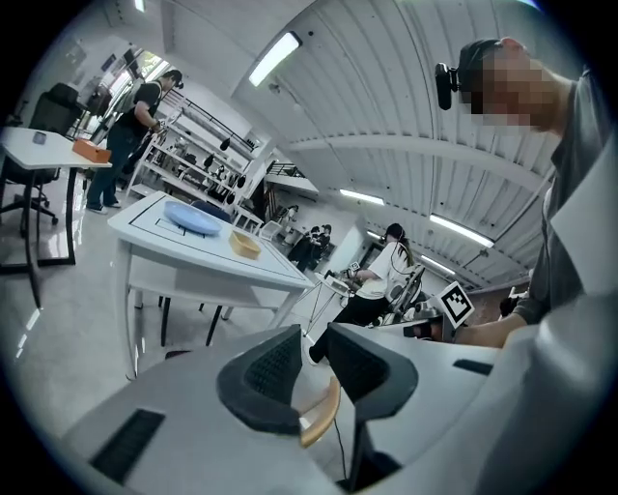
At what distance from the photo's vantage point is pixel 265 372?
6.8cm

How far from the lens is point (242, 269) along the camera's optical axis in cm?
43.3

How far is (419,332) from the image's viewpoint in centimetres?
19.0

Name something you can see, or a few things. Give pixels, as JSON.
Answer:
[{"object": "backrest", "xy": [322, 417]}]

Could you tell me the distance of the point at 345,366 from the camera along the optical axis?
0.086 meters

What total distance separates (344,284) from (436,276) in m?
4.925

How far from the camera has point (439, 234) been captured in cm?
289.7

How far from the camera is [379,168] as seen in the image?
2.426 meters

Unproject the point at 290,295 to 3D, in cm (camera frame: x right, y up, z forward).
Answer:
(-10.6, -22.6, 72.2)

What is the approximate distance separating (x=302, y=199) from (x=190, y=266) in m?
5.361

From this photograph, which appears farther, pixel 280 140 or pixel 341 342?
pixel 280 140

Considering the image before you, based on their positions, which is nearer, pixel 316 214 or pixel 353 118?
pixel 353 118

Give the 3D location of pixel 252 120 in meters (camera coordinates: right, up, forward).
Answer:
(-1.330, 2.976, 2.536)

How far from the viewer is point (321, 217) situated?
16.234ft

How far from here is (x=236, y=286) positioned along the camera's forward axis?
2.192ft

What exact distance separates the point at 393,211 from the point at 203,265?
4.118m

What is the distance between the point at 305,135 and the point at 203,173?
223.5 centimetres

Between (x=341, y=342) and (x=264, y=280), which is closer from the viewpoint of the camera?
(x=341, y=342)
